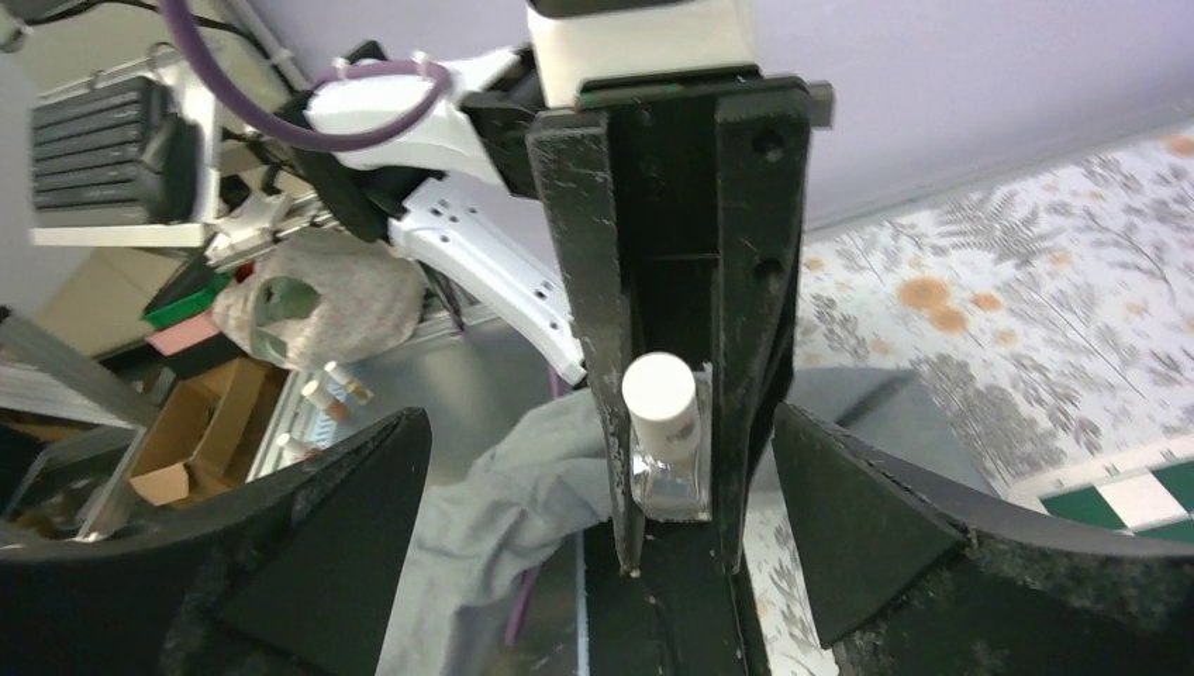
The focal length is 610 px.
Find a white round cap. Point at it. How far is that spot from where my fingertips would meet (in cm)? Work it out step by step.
Where the fingertips would meet: at (599, 420), depth ≈ 14.9 cm
White round cap: at (656, 380), depth ≈ 13.1 cm
Forward = object depth - fingertip depth = 13.1 - 14.9 = -1.8 cm
Right of the fingertips ≈ 1.2 cm
Down from the fingertips ≈ -1.1 cm
Distance = √(forward² + right² + down²) = √((-1.8)² + 1.2² + (-1.1)²) = 2.4 cm
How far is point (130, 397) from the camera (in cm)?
203.5
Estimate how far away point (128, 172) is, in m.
0.611
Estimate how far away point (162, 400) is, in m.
2.175
